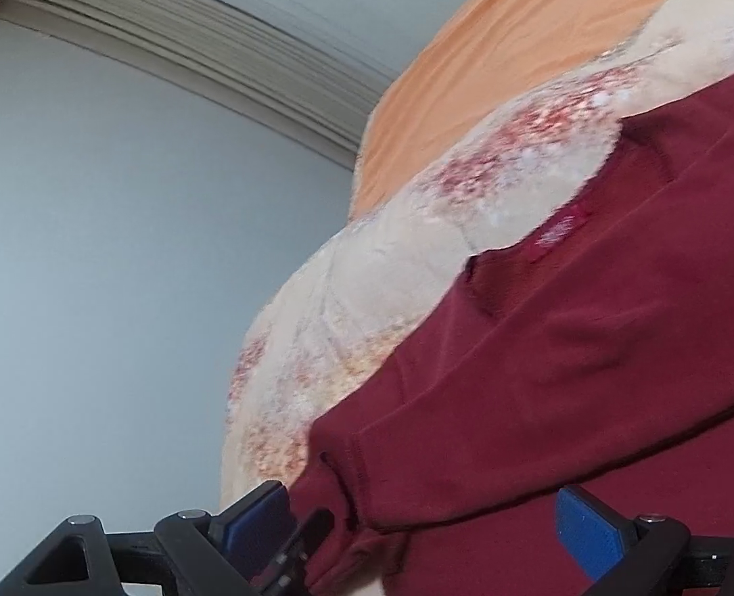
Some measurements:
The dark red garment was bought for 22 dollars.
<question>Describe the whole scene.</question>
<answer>A dark red garment is laid out on a cream blanket with red and yellowish patterning, and orange fabric lies beyond it. A plain pale wall fills the left side, with a ridged, light-colored strip along its top. Two black gripper fingers with blue pads reach in from the bottom edge.</answer>
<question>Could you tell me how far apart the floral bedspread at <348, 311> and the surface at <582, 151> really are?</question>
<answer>27.0 cm</answer>
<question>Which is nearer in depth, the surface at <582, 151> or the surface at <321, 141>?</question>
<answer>the surface at <582, 151></answer>
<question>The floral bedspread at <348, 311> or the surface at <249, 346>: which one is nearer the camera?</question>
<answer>the floral bedspread at <348, 311></answer>
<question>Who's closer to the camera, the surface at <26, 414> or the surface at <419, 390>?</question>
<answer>the surface at <419, 390></answer>
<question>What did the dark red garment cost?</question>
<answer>It cost 22 dollars.</answer>
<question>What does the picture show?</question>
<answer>A dark red long-sleeved garment lies on a cream patterned blanket, with the tips of a gripper in front of it.</answer>
